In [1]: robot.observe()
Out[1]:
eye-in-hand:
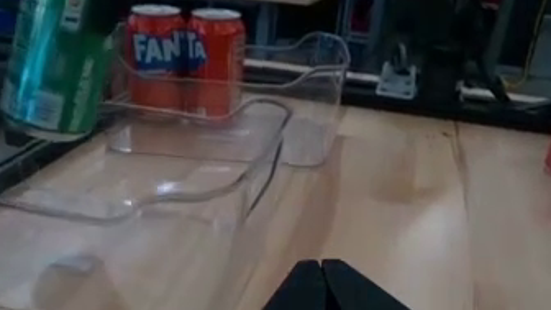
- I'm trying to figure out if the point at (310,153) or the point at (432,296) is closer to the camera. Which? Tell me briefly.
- The nearer one is the point at (432,296).
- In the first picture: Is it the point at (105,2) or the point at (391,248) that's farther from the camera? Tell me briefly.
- The point at (391,248) is farther.
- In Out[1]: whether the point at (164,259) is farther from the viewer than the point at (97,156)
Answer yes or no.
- no
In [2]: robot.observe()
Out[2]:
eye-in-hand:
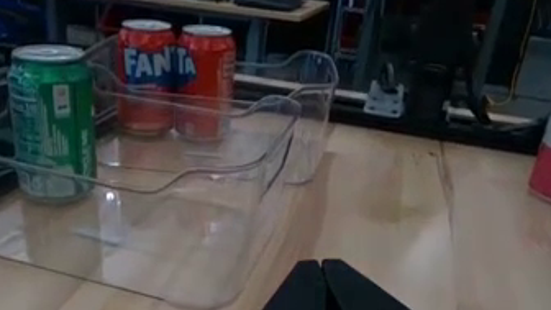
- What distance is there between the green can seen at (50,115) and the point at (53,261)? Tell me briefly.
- approx 0.115m
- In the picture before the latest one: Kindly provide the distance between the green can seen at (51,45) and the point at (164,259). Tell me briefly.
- I'd say 0.165m.
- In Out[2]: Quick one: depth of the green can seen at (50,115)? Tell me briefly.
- The camera is 0.416m from the green can seen at (50,115).
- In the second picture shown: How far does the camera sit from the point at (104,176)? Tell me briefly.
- It's roughly 0.516m from the lens.
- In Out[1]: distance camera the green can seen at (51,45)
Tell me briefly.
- Somewhere near 0.351m.
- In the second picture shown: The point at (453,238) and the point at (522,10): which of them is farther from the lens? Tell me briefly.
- That's the point at (522,10).
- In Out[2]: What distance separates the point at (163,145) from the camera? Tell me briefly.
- Its depth is about 0.608m.
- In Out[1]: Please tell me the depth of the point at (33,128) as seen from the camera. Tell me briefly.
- Roughly 0.366m from the viewpoint.
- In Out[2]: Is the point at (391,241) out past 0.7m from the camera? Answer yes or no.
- no
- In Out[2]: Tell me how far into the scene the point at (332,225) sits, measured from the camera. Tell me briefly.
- Estimated at 0.474m.
